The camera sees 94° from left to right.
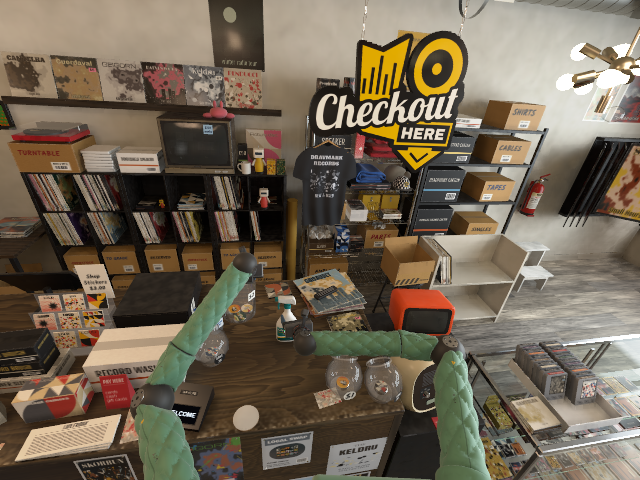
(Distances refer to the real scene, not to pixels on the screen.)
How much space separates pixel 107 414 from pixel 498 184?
350.3 centimetres

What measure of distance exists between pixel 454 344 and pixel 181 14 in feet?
9.474

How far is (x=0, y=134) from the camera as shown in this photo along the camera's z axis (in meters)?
2.499

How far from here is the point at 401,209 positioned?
352.1 centimetres

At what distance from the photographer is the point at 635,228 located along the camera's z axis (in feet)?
14.272

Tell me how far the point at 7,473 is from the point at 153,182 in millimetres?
2352

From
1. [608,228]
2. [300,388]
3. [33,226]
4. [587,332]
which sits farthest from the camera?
[608,228]

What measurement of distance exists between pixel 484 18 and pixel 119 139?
11.202 ft

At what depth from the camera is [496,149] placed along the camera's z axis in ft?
9.483

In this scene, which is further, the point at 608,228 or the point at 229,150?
the point at 608,228

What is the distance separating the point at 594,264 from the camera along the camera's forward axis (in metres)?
4.360

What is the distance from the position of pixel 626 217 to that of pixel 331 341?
15.603ft

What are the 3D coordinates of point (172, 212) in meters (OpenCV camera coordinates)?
(-1.321, -0.246, 2.695)

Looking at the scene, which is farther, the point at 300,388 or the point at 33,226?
the point at 33,226

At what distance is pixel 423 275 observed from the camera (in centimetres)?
262.8

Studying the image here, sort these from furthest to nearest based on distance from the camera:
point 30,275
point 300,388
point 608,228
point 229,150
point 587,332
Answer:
point 608,228 > point 587,332 > point 229,150 > point 30,275 > point 300,388

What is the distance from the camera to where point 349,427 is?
124.3 centimetres

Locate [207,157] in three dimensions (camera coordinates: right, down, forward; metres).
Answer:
(-0.928, -0.680, 2.481)

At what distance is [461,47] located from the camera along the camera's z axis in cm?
114.7

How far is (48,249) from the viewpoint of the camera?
10.005 feet

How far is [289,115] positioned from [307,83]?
31.6 centimetres

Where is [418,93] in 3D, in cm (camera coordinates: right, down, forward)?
(39.4, -58.7, 120.5)

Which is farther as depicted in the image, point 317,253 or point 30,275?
point 317,253
